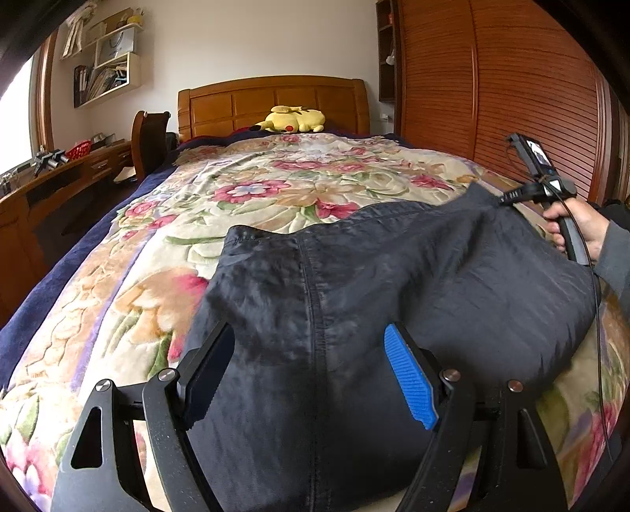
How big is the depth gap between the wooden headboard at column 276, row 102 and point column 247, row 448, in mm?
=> 1294 mm
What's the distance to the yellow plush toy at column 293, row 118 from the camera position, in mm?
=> 1317 mm
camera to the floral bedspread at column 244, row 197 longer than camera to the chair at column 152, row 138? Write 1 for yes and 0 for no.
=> 0
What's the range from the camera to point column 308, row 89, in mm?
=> 1416 mm
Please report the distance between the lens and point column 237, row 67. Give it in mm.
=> 1249 mm
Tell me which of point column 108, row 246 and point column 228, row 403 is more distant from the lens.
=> point column 108, row 246
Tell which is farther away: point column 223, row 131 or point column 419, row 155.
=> point column 223, row 131
